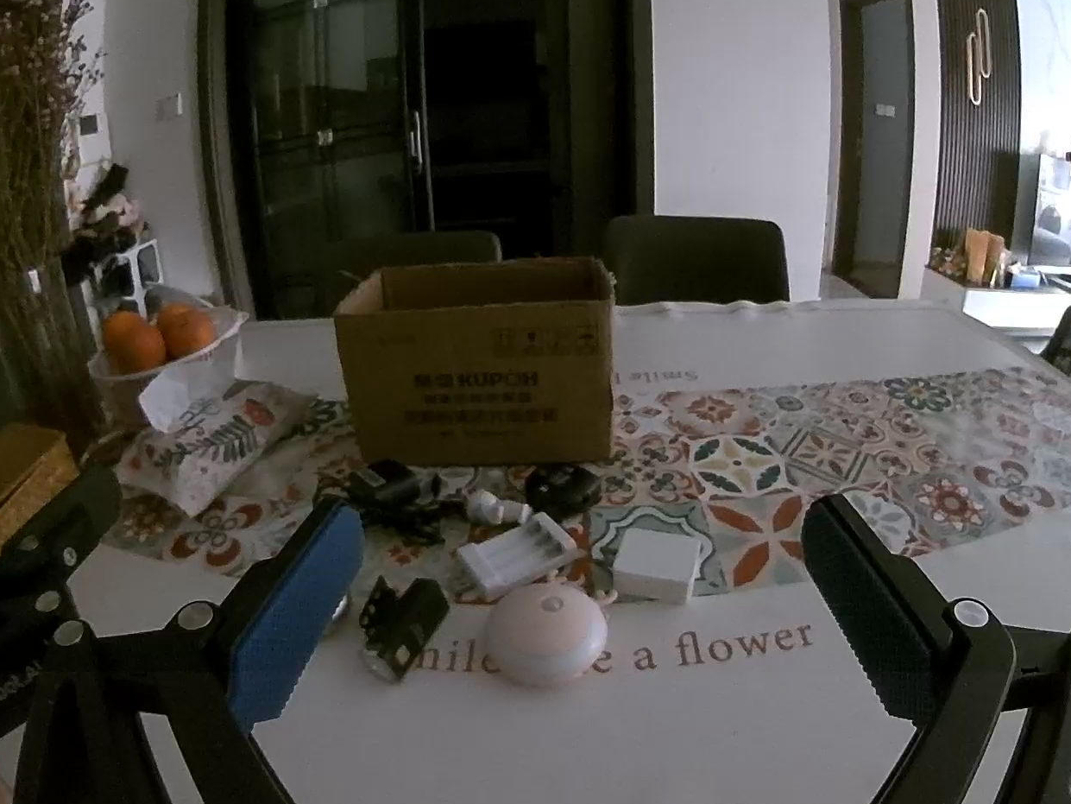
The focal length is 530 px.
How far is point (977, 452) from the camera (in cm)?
43.4
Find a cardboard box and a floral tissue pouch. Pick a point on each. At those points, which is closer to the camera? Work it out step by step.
Cardboard box: pixel (464, 363), depth ≈ 41.8 cm
Floral tissue pouch: pixel (185, 464), depth ≈ 36.7 cm
Comparison: 36.7 < 41.8
Answer: floral tissue pouch
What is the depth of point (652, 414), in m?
0.55
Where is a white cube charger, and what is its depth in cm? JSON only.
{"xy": [656, 566], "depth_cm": 32.4}
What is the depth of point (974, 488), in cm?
38.5
